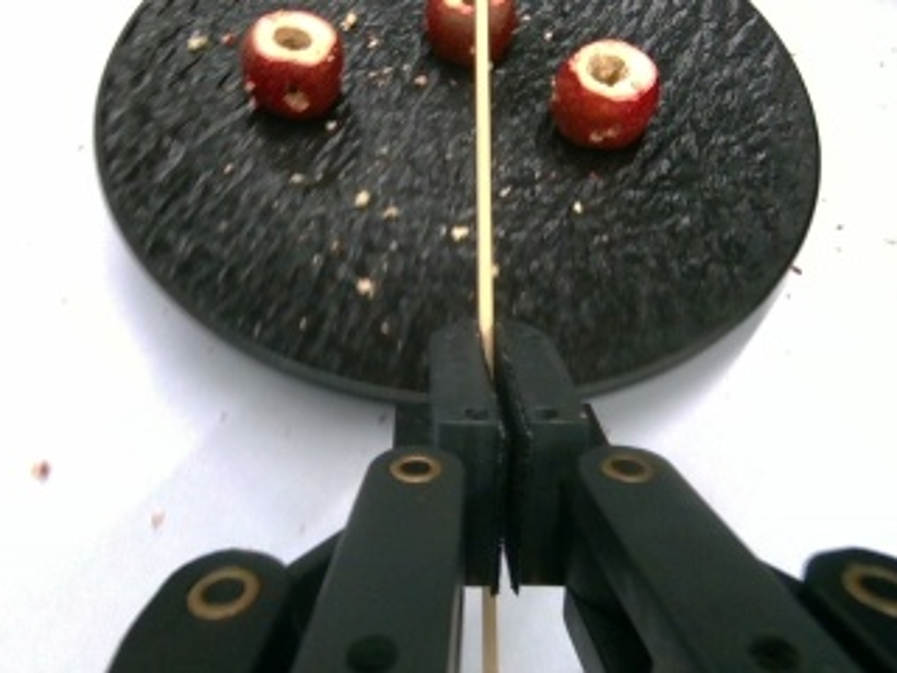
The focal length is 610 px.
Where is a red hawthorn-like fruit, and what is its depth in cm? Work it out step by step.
Pixel: (606, 79)
Endpoints: (604, 40), (604, 147)
Size in pixels = 147 - 40 = 107 px
Real size ≈ 3.1 cm
Depth = focal length × real size / size in pixels = 610 × 3.1 / 107 = 17.7 cm
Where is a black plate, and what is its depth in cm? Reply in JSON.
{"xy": [651, 231], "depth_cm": 16.8}
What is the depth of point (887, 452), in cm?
15.4
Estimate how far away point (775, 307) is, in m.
0.173
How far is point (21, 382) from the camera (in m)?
0.156
